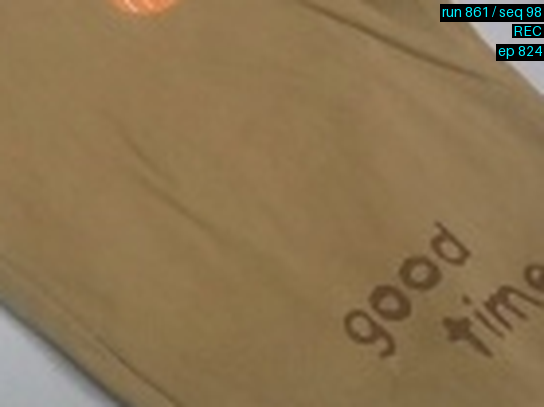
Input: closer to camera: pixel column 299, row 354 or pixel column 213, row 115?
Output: pixel column 299, row 354
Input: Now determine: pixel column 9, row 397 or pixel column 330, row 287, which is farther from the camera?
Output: pixel column 330, row 287
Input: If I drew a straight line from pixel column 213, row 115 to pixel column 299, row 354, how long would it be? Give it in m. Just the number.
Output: 0.072
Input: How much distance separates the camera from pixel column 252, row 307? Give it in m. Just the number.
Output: 0.180
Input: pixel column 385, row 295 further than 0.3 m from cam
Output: No.
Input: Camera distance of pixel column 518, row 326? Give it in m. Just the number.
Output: 0.194
